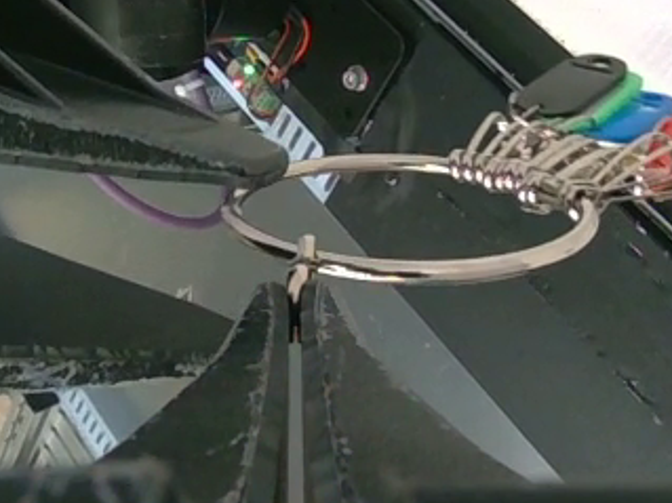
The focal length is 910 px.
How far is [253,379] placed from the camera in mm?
99

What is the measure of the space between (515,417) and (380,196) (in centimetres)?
13.3

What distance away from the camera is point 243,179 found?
14.6 cm

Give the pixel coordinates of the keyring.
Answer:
[422, 272]

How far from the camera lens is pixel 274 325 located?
0.389ft

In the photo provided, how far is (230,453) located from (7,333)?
8.6 centimetres

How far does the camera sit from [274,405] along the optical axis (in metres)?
0.09

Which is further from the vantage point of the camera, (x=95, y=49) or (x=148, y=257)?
(x=148, y=257)

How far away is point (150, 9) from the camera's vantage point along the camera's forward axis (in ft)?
1.35

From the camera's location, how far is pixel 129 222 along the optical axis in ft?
2.14

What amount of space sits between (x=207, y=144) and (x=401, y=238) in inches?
13.47

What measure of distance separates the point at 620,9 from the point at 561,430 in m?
0.20

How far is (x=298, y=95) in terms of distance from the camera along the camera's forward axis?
508 millimetres

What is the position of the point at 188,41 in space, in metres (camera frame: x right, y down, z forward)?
(-0.070, -0.100, 0.423)

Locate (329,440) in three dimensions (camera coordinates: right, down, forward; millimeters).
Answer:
(-1, 17, 84)

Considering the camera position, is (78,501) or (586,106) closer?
(78,501)

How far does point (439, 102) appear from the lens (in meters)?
0.45

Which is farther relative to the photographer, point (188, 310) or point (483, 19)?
point (483, 19)
